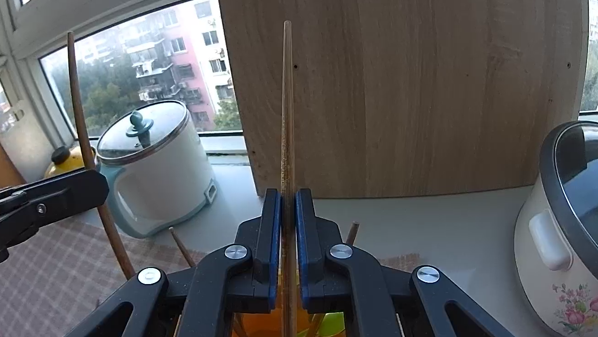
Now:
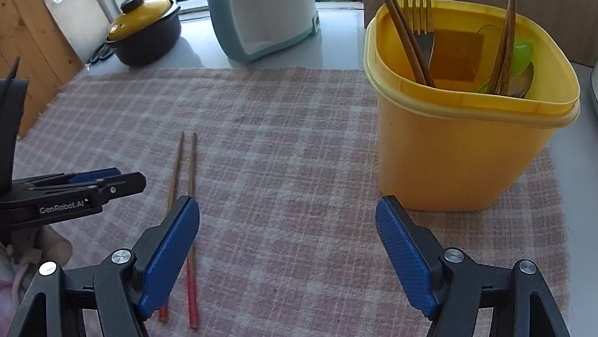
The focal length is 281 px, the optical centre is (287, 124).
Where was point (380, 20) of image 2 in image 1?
hidden
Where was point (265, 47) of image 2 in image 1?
[161, 224]
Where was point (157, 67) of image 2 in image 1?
[85, 221]
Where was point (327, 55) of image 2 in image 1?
[215, 233]
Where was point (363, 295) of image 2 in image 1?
out of view
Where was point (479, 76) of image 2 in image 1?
hidden
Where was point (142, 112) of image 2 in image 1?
[72, 268]
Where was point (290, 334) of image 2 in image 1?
out of view
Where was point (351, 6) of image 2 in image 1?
hidden
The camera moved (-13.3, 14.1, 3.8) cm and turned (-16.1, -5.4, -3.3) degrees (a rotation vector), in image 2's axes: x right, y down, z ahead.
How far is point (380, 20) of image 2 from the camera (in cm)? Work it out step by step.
In image 1: hidden, so can't triangulate
Depth ≈ 17.6 cm
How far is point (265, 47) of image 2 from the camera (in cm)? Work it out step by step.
In image 1: (161, 224)
Lens distortion: too large to triangulate
Depth ≈ 39.6 cm
